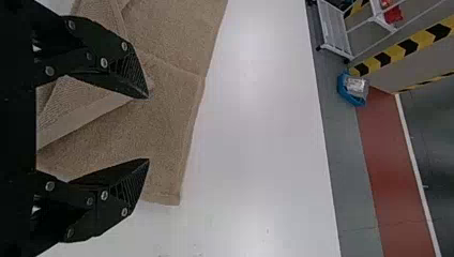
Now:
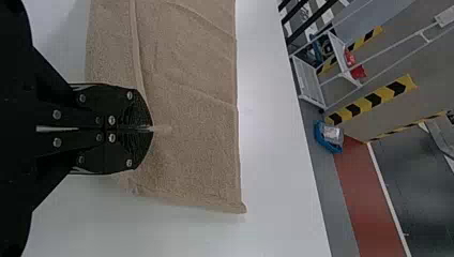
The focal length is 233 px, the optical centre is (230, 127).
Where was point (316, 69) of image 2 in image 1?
[344, 12]
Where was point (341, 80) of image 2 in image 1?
[371, 25]
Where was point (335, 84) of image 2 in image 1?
[365, 29]
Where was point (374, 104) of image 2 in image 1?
[408, 52]
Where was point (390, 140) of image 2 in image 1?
[422, 91]
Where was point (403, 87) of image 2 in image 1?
[447, 30]
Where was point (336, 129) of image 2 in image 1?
[361, 80]
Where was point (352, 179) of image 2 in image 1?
[374, 133]
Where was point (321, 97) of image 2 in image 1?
[347, 46]
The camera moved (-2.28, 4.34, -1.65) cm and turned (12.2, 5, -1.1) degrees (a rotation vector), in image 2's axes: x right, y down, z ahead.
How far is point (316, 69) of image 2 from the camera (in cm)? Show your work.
In image 1: (344, 12)
Lens distortion: small
Corrected for the turn = (344, 12) rotated by (-12.2, -5, 1.1) degrees = (314, 73)
Disparity in y = 73 - 69 = 4 px, too small to triangulate
Depth by eye: about 264.8 cm
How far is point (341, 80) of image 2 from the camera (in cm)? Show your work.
In image 1: (371, 25)
Lens distortion: small
Corrected for the turn = (371, 25) rotated by (-12.2, -5, 1.1) degrees = (338, 85)
Disparity in y = 85 - 80 = 5 px, too small to triangulate
Depth by eye: about 236.1 cm
